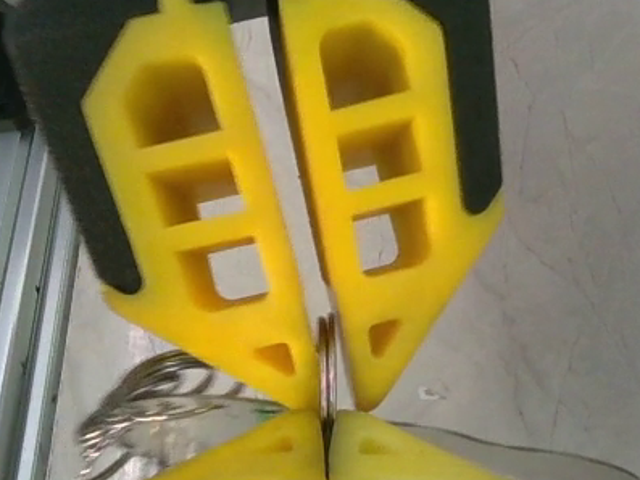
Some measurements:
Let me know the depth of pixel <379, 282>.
The camera is 9.0 centimetres from pixel <379, 282>.

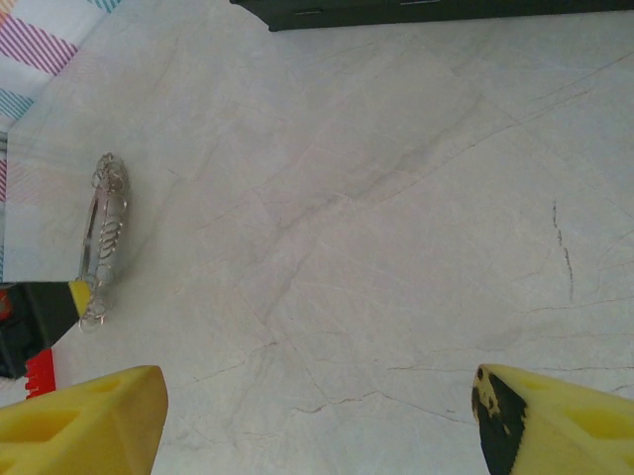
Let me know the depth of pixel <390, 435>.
The camera is 21.7 centimetres from pixel <390, 435>.

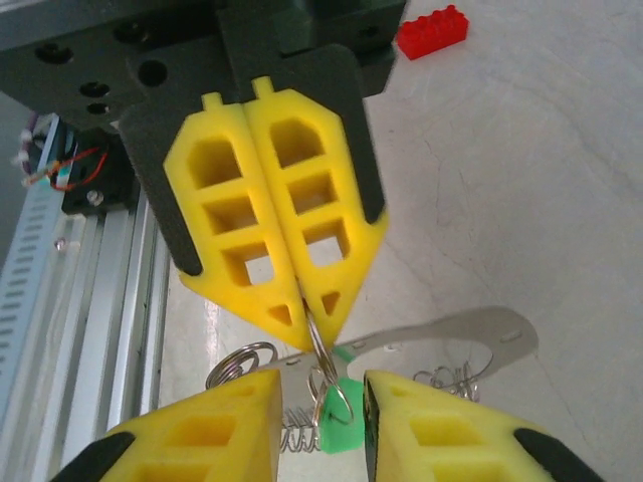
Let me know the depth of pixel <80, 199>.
The camera is 35.4 centimetres from pixel <80, 199>.

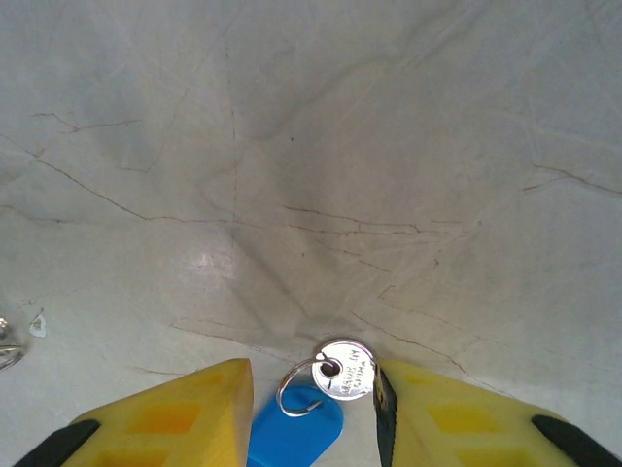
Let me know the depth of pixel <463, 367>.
The camera is 9.7 centimetres from pixel <463, 367>.

